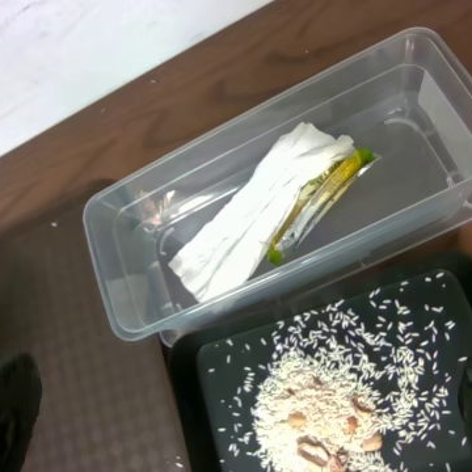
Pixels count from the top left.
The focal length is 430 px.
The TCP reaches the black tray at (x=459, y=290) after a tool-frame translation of 18cm right, 12cm down and 23cm forward.
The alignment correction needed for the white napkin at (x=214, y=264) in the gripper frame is 3cm left and 12cm down.
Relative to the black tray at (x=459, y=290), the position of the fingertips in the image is lower.
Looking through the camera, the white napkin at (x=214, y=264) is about 41cm away.
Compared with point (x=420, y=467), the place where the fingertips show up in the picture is higher.
